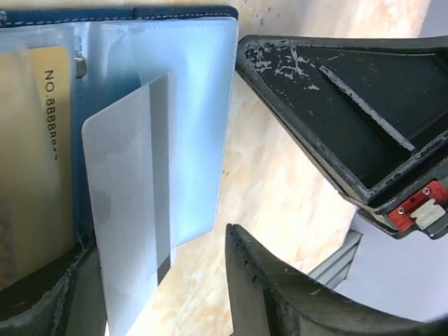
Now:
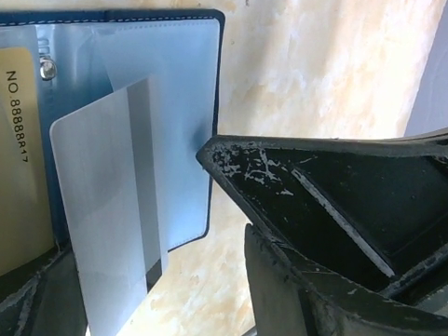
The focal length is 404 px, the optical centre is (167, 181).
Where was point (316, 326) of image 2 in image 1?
on the gripper
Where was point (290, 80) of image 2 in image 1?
hidden
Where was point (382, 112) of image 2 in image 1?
hidden
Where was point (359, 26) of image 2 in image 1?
hidden
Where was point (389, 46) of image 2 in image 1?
hidden
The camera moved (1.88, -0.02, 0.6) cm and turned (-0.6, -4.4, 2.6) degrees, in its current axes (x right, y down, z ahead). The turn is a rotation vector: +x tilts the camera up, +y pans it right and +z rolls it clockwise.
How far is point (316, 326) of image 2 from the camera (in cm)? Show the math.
In image 1: it moves with the camera, so can't triangulate
Depth ≈ 7.5 cm
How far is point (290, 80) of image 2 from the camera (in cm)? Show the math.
In image 1: hidden, so can't triangulate
Depth ≈ 22.8 cm
